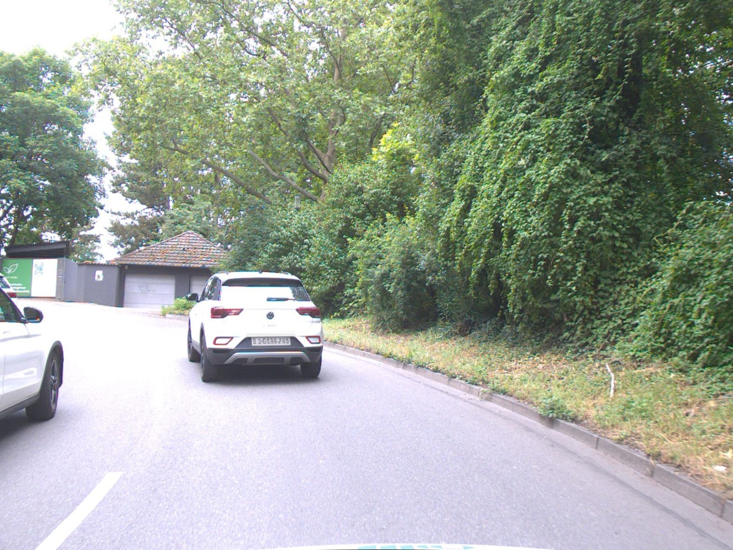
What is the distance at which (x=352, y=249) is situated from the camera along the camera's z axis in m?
19.4

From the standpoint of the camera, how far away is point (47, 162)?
1484 inches

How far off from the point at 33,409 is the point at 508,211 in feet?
21.9

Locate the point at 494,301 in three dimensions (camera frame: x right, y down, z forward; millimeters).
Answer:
(2478, 486, 14273)

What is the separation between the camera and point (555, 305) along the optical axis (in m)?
10.8

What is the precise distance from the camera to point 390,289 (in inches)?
644

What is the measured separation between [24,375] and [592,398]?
5735 mm

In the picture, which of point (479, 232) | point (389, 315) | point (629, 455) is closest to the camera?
point (629, 455)

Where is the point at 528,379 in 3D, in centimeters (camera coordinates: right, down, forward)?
(204, 125, 928)

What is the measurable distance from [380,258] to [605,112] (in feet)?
31.8

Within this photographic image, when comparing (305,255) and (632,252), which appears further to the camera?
(305,255)

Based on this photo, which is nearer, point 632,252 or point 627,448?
point 627,448

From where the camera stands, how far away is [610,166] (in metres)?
10.5

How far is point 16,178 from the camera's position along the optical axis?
3616 centimetres

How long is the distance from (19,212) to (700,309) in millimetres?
44695

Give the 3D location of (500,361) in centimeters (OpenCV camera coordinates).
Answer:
(199, 123, 1101)

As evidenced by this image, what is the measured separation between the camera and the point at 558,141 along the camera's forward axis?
10.2 meters

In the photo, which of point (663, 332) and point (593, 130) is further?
point (593, 130)

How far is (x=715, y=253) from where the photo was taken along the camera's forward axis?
8.13 m

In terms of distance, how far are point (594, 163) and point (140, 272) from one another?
31366mm

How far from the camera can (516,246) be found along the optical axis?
481 inches

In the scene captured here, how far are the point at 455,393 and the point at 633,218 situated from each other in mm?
3422

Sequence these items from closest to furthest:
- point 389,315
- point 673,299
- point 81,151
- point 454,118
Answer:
point 673,299
point 454,118
point 389,315
point 81,151
